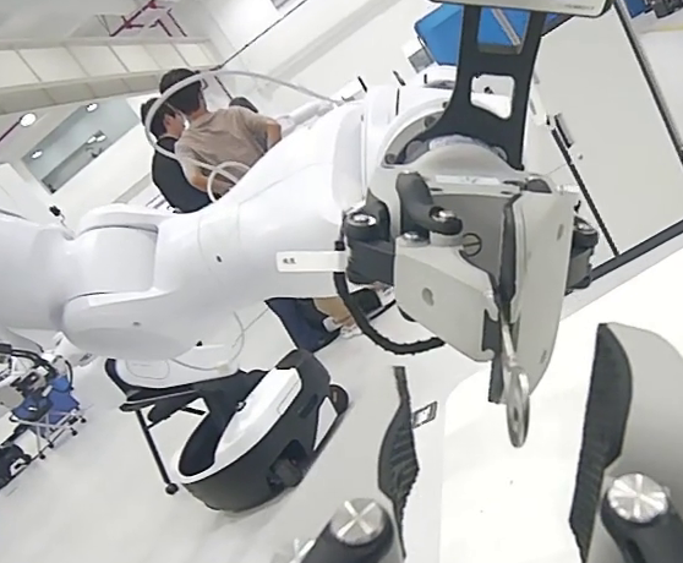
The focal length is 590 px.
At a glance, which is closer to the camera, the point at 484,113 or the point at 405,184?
the point at 405,184

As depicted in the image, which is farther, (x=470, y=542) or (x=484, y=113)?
(x=470, y=542)

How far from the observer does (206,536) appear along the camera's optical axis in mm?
2743

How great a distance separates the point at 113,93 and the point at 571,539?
7.884m

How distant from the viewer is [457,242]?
219 mm

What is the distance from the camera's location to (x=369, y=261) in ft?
0.743

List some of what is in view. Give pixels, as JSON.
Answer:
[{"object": "key", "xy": [513, 386]}]

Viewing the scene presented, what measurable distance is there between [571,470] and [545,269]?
0.855 ft

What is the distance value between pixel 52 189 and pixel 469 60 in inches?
312.90

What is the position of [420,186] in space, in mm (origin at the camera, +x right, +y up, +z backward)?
(32, 37, -226)

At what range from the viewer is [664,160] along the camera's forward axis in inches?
76.40

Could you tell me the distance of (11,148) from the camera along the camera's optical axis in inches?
291.99

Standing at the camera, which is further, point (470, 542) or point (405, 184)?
point (470, 542)

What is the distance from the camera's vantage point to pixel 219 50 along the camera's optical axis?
24.987ft

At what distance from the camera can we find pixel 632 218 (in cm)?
202.6

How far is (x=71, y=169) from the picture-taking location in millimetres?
7529

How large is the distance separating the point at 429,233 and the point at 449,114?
0.261ft

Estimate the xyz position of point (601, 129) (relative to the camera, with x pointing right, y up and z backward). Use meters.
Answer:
(0.900, 0.540, -1.940)
